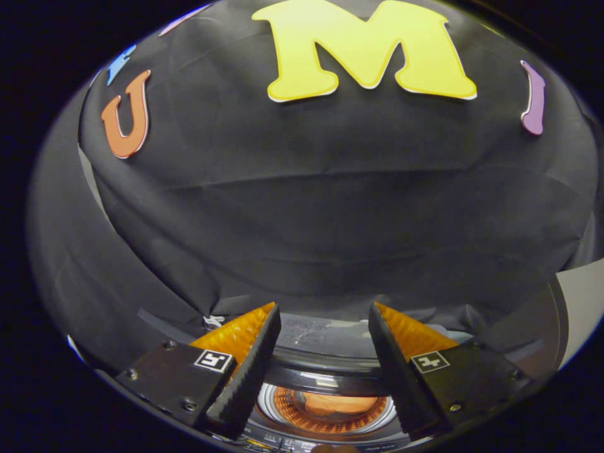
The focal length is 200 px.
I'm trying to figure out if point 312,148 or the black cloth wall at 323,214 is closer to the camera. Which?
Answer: point 312,148
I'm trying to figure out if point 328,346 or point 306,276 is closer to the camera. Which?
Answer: point 328,346
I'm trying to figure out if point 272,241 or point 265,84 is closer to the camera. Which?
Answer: point 265,84
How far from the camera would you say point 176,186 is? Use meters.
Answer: 0.491
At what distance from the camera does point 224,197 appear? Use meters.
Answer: 0.489
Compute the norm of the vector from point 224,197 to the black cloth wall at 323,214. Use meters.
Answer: 0.255
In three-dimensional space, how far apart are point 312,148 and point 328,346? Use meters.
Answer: 0.394
